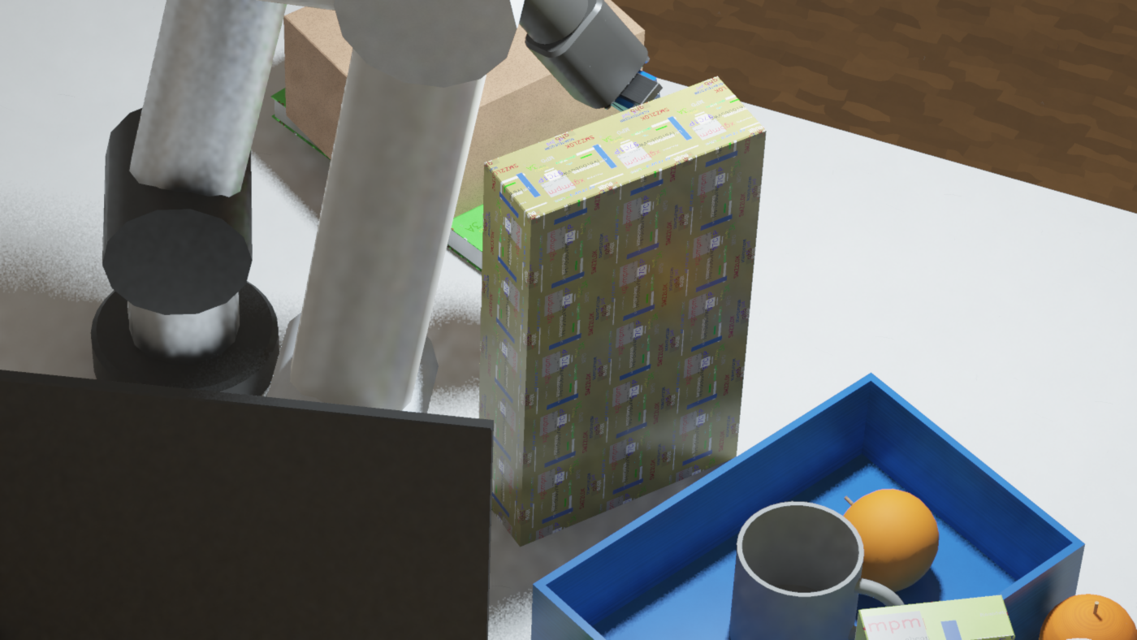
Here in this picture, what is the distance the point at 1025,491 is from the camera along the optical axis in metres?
2.61

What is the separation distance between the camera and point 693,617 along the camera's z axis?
2513mm

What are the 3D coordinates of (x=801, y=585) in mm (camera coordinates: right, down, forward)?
(155, 176, 2530)

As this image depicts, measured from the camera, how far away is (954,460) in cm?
253.7

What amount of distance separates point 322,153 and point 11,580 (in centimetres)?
77.7

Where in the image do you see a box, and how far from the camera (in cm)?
[617,305], 244.2 cm

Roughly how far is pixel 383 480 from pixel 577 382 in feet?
1.54

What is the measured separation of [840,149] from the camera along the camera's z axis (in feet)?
9.34

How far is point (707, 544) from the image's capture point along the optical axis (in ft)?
8.36

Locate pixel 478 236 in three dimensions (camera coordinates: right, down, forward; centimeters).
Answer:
(-6.4, -6.0, 273.7)

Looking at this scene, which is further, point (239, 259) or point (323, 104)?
point (323, 104)

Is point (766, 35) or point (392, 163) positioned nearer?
point (392, 163)

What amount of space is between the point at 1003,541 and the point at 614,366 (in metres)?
0.29

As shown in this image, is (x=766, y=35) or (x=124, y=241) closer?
(x=124, y=241)

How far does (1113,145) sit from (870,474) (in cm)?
128.3

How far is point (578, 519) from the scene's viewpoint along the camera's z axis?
256.9cm

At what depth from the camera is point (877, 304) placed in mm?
2730

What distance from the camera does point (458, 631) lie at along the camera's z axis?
2094mm
